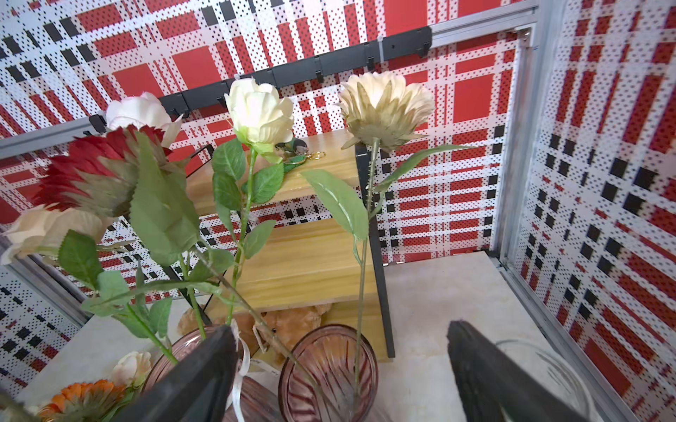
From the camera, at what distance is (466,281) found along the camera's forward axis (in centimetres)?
52.5

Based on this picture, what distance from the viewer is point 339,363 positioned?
0.26m

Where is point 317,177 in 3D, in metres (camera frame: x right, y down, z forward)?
(-0.022, -0.028, 0.233)

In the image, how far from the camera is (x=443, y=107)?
0.45 m

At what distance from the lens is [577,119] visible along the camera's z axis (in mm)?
354

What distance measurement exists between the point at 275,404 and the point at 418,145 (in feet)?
1.61

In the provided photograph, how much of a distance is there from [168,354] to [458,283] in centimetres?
52.7

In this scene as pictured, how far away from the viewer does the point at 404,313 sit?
0.49 m

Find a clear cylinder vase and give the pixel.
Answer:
(548, 359)

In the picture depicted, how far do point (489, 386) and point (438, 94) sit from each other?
465 mm

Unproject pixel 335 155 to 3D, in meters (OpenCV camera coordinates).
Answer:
(-0.007, -0.066, 0.320)

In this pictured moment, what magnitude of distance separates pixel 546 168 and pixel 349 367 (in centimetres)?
46.5

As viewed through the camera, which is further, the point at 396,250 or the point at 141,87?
the point at 396,250

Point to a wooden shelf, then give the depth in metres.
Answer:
(310, 262), 0.415 metres

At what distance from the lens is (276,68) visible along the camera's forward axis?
0.38m

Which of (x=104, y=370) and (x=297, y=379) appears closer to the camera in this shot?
(x=297, y=379)

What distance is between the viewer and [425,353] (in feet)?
1.39

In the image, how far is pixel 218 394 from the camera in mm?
84

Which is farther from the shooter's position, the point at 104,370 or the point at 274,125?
the point at 104,370
